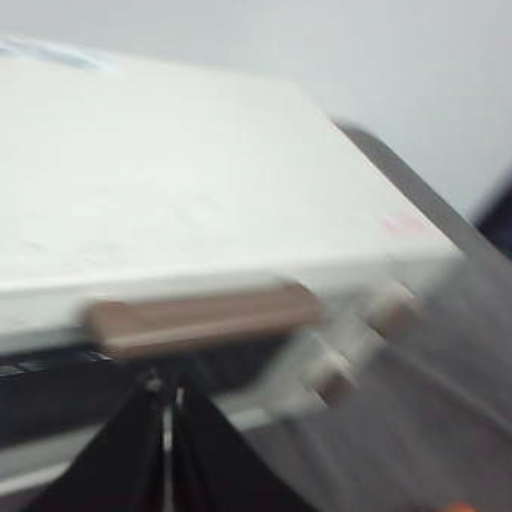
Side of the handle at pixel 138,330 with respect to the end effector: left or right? left
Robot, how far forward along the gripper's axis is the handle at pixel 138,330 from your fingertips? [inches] 5.9 in
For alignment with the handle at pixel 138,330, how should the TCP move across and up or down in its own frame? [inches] left: 0.5 in; down: 2.8 in
